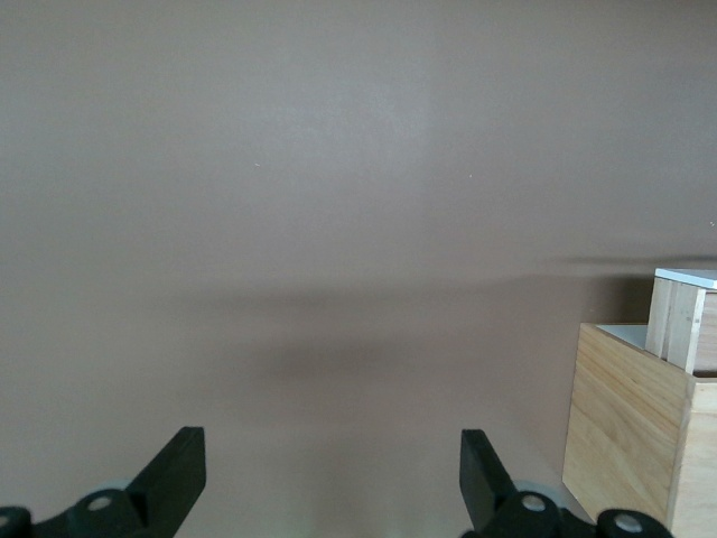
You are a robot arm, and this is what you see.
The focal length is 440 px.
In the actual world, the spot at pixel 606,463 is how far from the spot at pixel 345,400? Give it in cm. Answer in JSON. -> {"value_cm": 34.9}
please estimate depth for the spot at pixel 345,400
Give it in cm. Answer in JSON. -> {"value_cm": 61.7}
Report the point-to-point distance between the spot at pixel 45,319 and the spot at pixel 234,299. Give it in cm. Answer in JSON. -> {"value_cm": 24.9}
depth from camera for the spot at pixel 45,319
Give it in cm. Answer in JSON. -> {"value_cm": 56.6}
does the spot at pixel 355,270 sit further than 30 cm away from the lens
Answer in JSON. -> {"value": true}
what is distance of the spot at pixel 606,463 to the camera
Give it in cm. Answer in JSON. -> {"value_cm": 55.2}
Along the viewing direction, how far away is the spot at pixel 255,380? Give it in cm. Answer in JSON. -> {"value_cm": 60.2}
